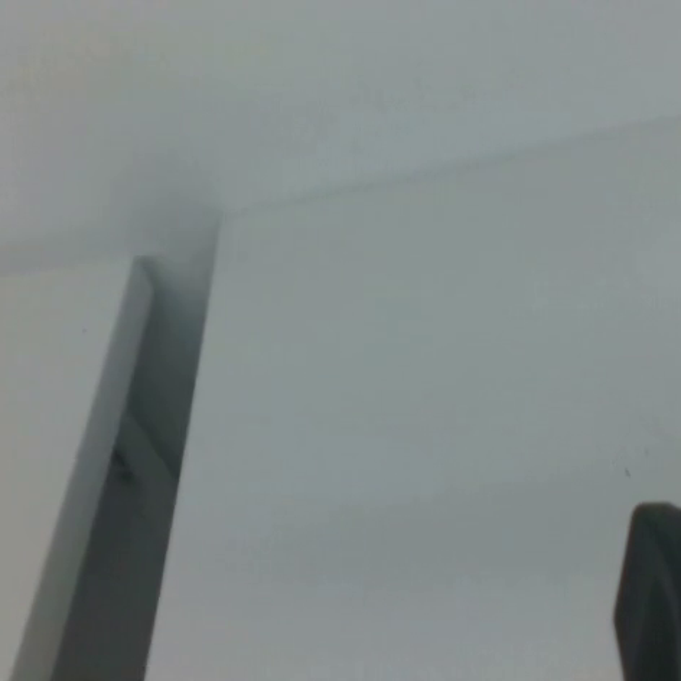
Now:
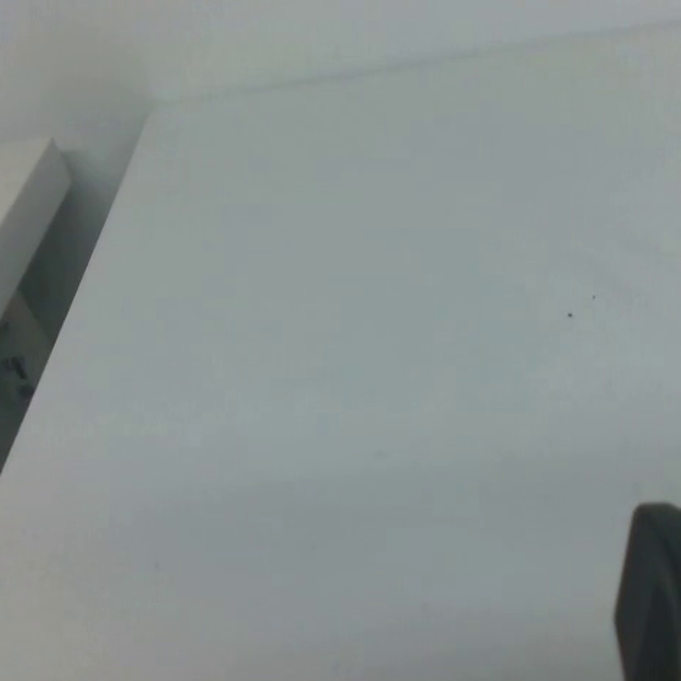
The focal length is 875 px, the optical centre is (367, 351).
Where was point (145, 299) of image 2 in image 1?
[254, 445]
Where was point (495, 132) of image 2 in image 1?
[552, 252]
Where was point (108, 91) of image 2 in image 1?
[185, 209]
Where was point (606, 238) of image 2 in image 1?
[667, 381]
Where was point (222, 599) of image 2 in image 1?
out of view
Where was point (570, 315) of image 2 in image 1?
[641, 467]
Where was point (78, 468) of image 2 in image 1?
[226, 629]
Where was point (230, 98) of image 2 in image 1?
[297, 209]
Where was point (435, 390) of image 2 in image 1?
[528, 549]
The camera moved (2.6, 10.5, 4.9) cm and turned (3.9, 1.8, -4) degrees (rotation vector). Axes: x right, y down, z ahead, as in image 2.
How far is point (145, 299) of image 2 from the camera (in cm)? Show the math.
Match in image 1: (254, 445)
Lens distortion: small
Without the rotation = (254, 445) rotated by (-3.9, -1.8, 4) degrees = (216, 497)
Shift in y = 497 - 299 = 198 px
Pixels from centre = 497 - 351 = 146 px
Depth = (focal length * move down - pixels from centre * move ahead) / shift = (875 * 10.5 - 146 * 4.9) / 198 = (9187.5 - 715.4) / 198 = 8472.1 / 198 = 42.8 cm
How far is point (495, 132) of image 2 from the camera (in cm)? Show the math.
Match in image 1: (552, 252)
Lens distortion: small
Without the rotation = (552, 252) rotated by (-3.9, -1.8, 4) degrees = (527, 324)
Shift in y = 324 - 132 = 192 px
Pixels from centre = 324 - 351 = -27 px
Depth = (focal length * move down - pixels from centre * move ahead) / shift = (875 * 10.5 - (-27) * 4.9) / 192 = (9187.5 - (-132.3)) / 192 = 9319.8 / 192 = 48.5 cm
